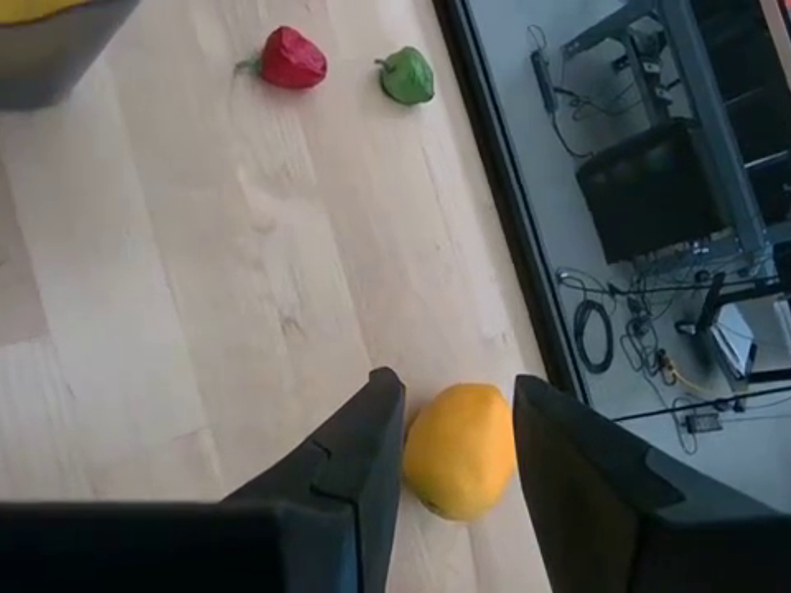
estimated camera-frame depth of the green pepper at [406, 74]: 34 cm
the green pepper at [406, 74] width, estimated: 3 cm
